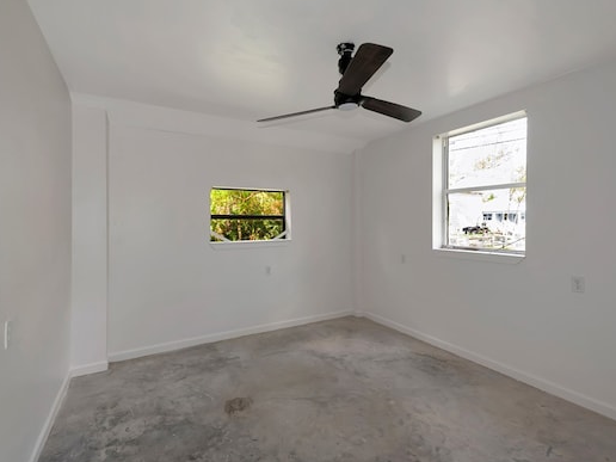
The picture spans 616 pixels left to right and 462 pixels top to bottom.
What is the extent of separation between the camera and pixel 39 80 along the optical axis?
193 centimetres

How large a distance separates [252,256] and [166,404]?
1.91 metres

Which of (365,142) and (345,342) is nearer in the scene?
(345,342)

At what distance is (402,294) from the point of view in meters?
4.09

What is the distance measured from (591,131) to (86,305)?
14.6 ft

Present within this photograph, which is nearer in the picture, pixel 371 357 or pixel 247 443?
pixel 247 443

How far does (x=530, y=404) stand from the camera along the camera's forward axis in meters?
2.50

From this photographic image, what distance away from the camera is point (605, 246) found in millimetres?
2398

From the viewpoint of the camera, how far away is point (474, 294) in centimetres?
326

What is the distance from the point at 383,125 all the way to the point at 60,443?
4.06 m

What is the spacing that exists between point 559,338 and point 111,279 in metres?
4.04

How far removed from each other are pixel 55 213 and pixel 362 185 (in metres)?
3.63

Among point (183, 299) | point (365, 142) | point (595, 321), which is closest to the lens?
point (595, 321)

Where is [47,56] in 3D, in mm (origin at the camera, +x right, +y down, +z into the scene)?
(-1752, -1168, 2088)

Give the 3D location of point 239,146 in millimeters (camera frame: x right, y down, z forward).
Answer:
(-838, -1024, 3848)

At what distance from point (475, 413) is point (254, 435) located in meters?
1.58

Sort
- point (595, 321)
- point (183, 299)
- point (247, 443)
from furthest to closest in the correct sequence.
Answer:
point (183, 299), point (595, 321), point (247, 443)

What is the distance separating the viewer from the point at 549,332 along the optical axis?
2.70 m

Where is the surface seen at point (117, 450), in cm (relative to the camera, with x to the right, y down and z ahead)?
(-116, 134, 190)

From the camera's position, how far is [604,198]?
2.40 m

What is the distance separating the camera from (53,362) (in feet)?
7.26

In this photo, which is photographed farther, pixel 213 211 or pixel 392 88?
pixel 213 211

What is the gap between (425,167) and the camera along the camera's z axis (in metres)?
3.74
